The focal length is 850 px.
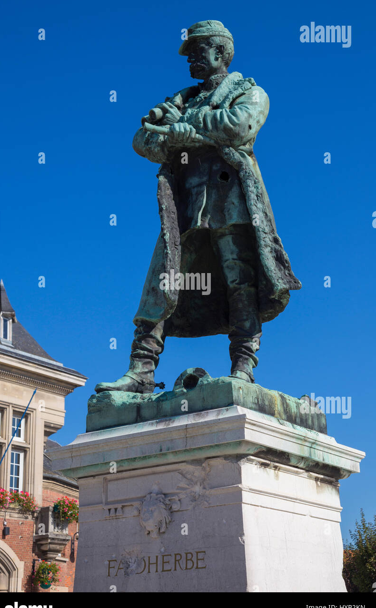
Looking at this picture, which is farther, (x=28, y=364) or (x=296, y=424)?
(x=28, y=364)

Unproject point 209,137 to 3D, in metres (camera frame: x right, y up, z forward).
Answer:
(0.15, 1.17, 5.99)

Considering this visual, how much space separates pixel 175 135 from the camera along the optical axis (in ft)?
19.5

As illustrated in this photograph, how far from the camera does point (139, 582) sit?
5.10 m

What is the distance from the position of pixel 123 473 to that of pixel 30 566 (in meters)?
24.0

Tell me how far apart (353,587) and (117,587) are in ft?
98.3

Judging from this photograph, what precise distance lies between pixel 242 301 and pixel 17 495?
2326 centimetres

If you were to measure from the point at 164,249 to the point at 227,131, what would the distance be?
36.4 inches

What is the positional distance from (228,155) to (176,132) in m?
0.40

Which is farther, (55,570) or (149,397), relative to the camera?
(55,570)

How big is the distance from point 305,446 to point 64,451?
1602 millimetres

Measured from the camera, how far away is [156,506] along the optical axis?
5.12 m

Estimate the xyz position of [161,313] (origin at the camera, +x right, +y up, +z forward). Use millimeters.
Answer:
(-184, -65, 5929)

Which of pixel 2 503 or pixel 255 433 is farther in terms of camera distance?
pixel 2 503

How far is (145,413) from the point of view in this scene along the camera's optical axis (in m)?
5.52

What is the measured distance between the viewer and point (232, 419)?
194 inches

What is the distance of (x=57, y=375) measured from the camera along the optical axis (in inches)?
1194

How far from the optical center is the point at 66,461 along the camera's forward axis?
223 inches

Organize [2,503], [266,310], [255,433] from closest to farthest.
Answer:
[255,433] < [266,310] < [2,503]

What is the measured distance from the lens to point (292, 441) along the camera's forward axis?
17.6 feet

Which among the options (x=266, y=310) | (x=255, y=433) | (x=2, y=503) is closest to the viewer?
(x=255, y=433)

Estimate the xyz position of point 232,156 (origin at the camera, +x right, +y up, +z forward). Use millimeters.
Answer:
(314, 1038, 5990)

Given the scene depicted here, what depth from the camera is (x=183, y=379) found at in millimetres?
5523
